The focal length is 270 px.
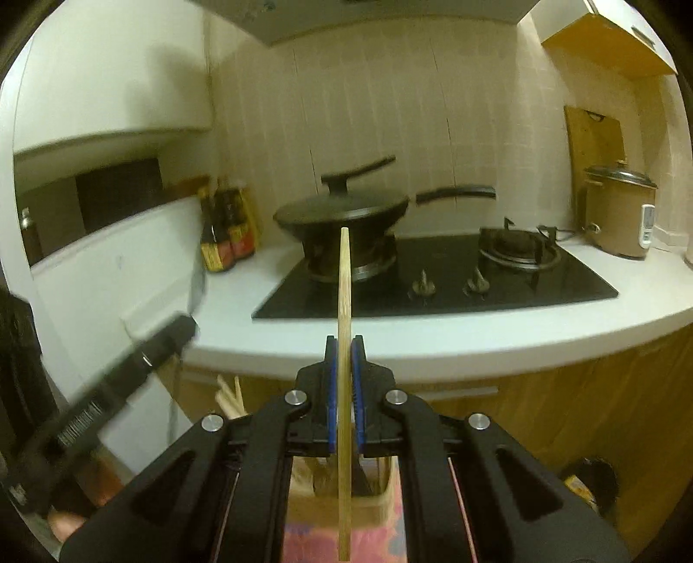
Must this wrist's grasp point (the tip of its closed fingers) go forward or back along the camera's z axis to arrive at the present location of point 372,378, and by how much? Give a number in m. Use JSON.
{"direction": "back", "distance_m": 0.040}

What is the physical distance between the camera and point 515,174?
0.69m

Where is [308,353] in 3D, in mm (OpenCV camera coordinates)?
(-52, 101, 367)

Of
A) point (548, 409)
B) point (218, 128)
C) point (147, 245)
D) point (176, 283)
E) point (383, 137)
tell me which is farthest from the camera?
point (218, 128)

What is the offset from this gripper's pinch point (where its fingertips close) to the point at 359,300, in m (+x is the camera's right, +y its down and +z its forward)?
(0.024, -0.002, 0.346)

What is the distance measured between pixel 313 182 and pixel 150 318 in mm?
649

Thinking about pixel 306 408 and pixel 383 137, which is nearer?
pixel 306 408

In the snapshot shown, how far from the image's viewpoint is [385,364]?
0.34 meters

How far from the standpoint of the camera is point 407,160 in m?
0.76

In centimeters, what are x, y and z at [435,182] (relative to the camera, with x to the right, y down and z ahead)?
(28.5, -31.2, 76.9)

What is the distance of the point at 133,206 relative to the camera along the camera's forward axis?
761 mm

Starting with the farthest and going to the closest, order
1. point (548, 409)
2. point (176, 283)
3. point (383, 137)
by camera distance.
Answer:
point (383, 137) → point (176, 283) → point (548, 409)

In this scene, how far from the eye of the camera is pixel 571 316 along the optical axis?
309 millimetres

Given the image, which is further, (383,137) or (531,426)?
(383,137)

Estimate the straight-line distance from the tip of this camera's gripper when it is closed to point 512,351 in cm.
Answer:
28.6

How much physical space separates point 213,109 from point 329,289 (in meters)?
0.85

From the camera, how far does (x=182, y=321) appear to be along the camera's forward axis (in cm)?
13.1

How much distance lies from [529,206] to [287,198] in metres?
0.85

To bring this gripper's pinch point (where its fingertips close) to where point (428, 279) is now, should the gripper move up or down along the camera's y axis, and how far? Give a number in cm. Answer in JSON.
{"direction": "up", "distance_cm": 4.2}

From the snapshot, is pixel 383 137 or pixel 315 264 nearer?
pixel 315 264

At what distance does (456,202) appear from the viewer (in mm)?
782

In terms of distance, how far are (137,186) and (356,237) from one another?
939 millimetres

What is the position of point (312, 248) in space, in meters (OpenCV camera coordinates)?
(-0.082, -0.083, 0.659)

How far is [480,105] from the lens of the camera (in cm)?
62.0

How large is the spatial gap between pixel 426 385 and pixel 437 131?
28.44 inches

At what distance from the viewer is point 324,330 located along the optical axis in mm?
412
